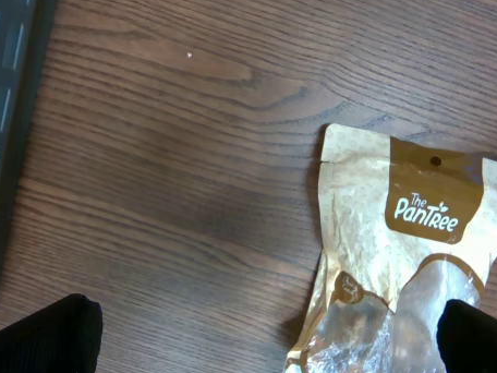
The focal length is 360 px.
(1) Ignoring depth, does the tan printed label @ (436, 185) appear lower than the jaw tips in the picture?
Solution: No.
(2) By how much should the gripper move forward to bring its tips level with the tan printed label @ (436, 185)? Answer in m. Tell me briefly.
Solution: Approx. 0.136 m.
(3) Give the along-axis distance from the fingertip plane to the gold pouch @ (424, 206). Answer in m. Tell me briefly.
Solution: Still 0.130 m.
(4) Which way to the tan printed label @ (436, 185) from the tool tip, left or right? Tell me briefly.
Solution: My answer: right.
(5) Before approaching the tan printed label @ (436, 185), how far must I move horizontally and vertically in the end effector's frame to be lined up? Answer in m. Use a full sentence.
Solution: The gripper should go 0.111 m to the right and 0.025 m down.
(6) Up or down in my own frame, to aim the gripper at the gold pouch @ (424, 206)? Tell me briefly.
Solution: Shift down.
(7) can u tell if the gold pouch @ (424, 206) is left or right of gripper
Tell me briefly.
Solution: Right.
